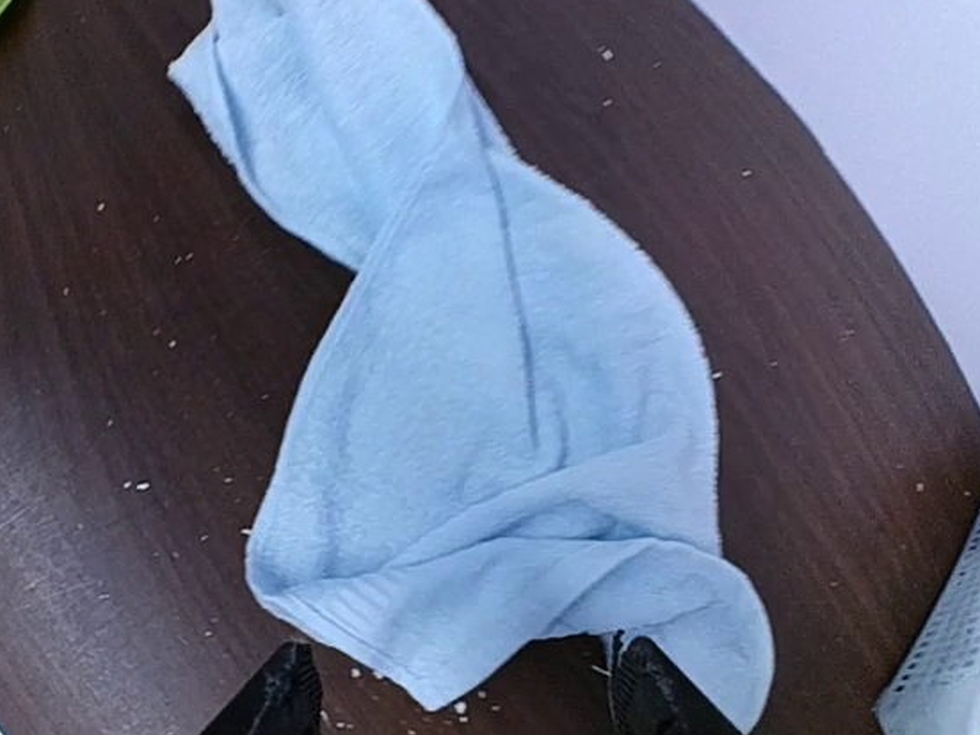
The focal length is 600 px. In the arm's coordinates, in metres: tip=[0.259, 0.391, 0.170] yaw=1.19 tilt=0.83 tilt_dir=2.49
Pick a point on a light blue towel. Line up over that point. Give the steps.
Light blue towel: at (491, 486)
Where the gripper would land: (365, 616)
Offset right in the picture ≈ 0.058 m
Offset up in the picture ≈ 0.058 m
Picture right, in the arm's axes = (cos(yaw), sin(yaw)) = (cos(1.19), sin(1.19)) = (0.372, 0.928)
Picture up, in the arm's axes = (-sin(yaw), cos(yaw)) = (-0.928, 0.372)
Move = offset right × picture right + offset up × picture up = 0.058 × (0.372, 0.928) + 0.058 × (-0.928, 0.372) = (-0.032, 0.075) m
Goal = tip + move = (0.259, 0.391) + (-0.032, 0.075) = (0.227, 0.466) m
Distance to move = √((-0.032)² + 0.075²) = 0.082 m
Lined up already (within 0.02 m)? 0.082 ≥ 0.02, so no
